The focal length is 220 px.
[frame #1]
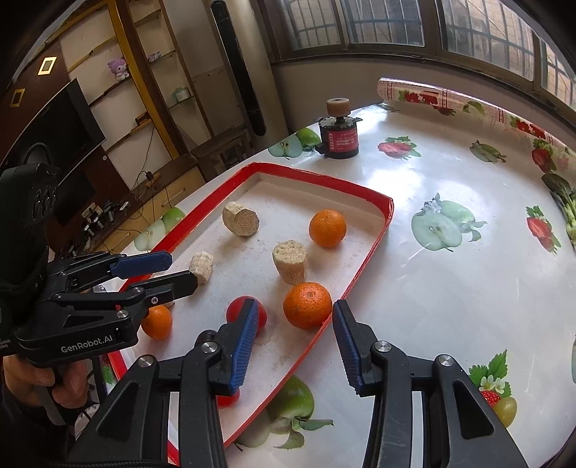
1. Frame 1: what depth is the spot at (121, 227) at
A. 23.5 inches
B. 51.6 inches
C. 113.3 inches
B
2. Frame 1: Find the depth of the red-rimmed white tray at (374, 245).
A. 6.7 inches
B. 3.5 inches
A
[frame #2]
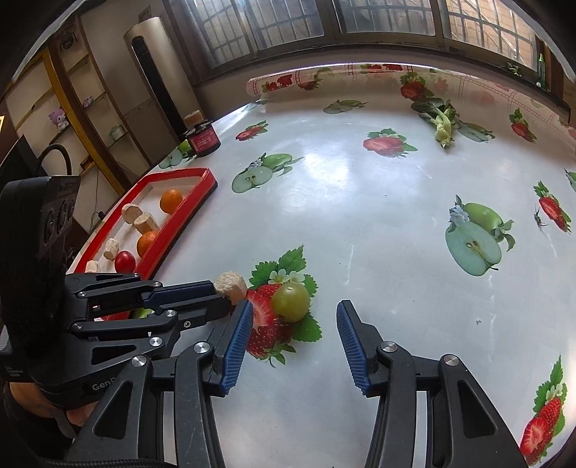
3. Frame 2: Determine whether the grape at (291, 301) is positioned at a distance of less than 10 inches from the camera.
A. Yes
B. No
A
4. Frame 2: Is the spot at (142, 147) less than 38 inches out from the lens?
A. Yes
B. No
B
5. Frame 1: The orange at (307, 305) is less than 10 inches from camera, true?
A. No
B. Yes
B
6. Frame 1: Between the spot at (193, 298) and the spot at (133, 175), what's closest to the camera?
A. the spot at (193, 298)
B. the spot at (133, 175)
A
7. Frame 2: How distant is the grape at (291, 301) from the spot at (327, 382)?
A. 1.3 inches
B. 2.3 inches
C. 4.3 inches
B
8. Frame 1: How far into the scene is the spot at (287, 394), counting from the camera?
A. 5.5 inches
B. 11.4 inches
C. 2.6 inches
A
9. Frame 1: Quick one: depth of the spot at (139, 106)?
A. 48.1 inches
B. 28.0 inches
A
